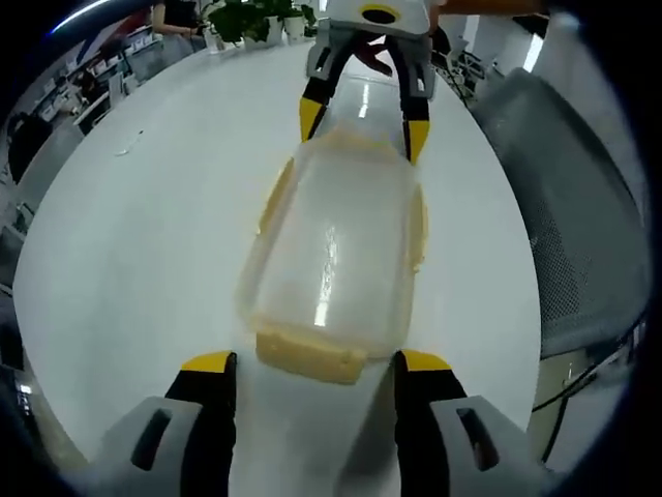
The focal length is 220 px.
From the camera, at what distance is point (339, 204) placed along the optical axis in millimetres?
167

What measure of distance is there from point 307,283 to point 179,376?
0.311 feet

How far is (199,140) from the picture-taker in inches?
8.45

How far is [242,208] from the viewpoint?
0.166 meters

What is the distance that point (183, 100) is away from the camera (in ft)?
0.956

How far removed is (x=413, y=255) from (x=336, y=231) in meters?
0.058

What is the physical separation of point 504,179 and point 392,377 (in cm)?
26.4

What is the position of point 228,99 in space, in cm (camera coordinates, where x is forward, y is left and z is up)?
(26.5, 15.8, 24.3)

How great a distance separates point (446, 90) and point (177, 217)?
0.540m

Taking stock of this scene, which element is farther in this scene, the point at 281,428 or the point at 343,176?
the point at 343,176

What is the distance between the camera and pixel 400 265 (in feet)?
0.481

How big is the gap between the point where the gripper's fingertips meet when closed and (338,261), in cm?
5.0

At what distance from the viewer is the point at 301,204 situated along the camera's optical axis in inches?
6.54

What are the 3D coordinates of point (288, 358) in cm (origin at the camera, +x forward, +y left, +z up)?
(11.4, 2.2, -6.1)

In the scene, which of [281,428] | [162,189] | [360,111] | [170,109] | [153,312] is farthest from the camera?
[170,109]

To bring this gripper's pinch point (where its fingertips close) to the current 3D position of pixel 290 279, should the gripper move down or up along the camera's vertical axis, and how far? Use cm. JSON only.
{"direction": "up", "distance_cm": 3.3}

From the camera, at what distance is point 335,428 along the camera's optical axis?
10.0cm

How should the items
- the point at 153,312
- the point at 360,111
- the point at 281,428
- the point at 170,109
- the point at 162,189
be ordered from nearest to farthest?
the point at 281,428
the point at 153,312
the point at 162,189
the point at 360,111
the point at 170,109

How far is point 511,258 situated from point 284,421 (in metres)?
0.226

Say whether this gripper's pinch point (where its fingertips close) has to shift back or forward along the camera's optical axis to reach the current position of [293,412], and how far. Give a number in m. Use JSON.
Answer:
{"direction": "back", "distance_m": 0.020}

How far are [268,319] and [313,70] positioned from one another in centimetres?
20.8

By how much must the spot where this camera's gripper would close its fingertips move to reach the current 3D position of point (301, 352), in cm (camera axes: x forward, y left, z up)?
(-1.0, 1.2, -0.7)

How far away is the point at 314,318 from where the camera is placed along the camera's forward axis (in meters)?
0.130

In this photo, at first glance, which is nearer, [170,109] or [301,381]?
[301,381]

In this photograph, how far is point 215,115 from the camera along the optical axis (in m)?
0.242

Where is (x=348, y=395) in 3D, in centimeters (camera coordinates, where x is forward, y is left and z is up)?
(11.0, -1.3, -8.5)

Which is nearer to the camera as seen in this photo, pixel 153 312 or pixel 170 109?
pixel 153 312
